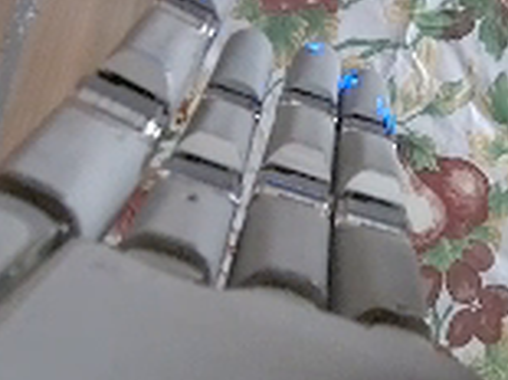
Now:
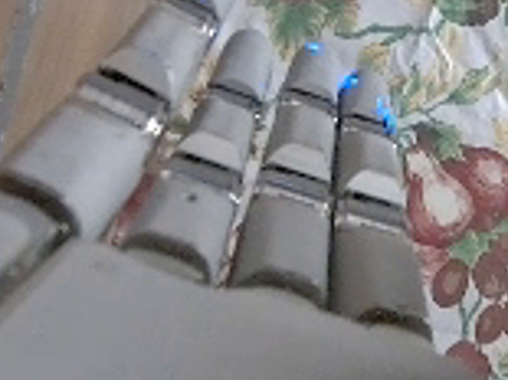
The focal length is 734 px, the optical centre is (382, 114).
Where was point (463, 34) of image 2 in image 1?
[439, 48]
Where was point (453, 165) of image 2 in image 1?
[428, 174]
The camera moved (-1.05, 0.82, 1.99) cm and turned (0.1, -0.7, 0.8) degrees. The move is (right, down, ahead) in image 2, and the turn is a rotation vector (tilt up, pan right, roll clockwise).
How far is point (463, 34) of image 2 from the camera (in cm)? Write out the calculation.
Match in image 1: (439, 48)
Lens distortion: small, but non-square pixels can throw off triangulation
Estimated depth ≈ 54.1 cm
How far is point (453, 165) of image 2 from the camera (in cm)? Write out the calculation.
Match in image 1: (428, 174)
Lens distortion: small, but non-square pixels can throw off triangulation
Estimated depth ≈ 54.9 cm
